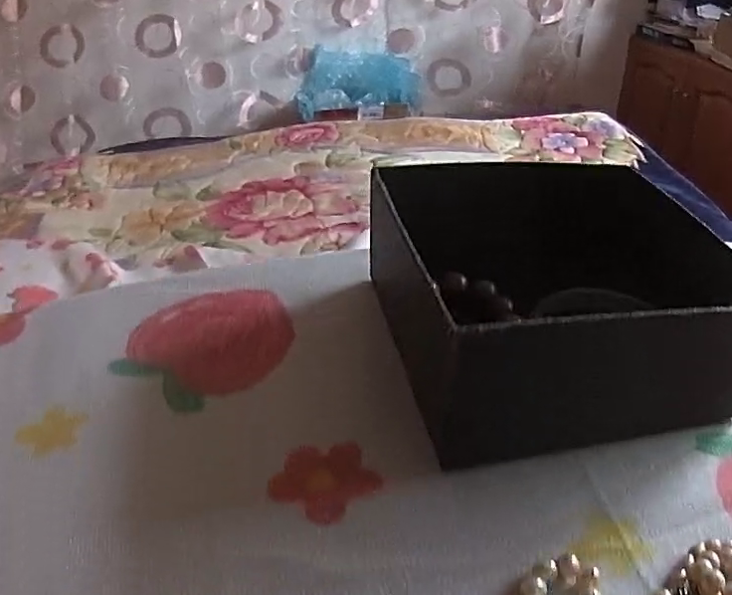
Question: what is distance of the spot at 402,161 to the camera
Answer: 47.2in.

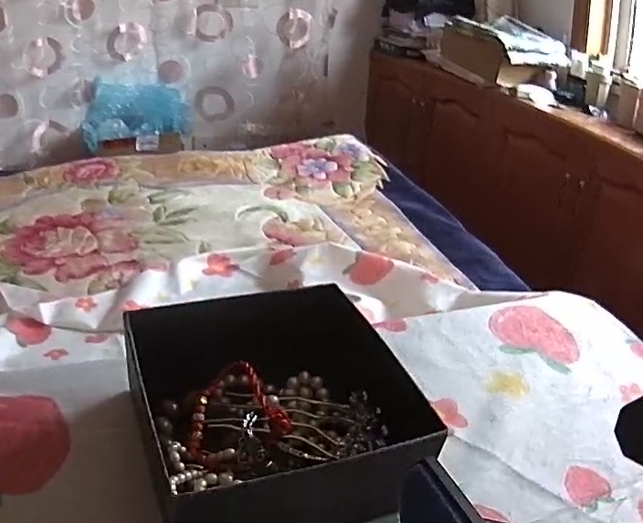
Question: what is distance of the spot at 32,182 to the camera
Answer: 47.4in.

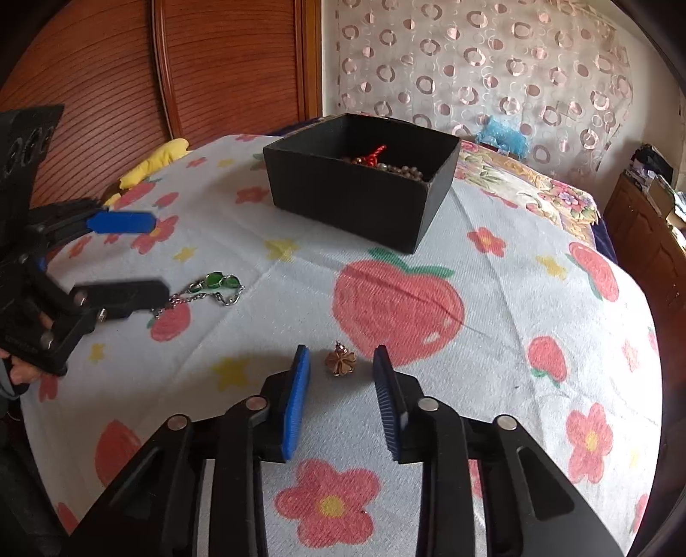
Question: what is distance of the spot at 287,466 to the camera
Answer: 3.7in.

